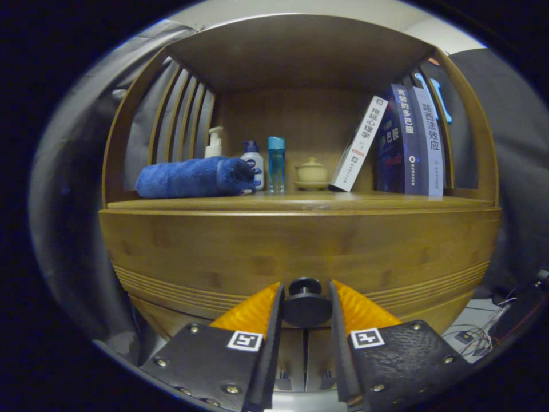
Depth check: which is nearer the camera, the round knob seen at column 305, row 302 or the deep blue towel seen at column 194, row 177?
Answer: Going with the round knob.
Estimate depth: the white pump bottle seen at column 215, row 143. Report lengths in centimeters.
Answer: It's roughly 42.4 cm from the lens.
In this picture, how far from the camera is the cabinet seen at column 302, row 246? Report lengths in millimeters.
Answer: The cabinet seen at column 302, row 246 sits about 137 mm away.
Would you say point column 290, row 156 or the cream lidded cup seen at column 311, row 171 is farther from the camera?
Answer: Point column 290, row 156, I'd say.
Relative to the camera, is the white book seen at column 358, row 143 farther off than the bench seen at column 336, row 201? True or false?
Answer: true
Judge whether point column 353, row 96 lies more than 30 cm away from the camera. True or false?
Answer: true
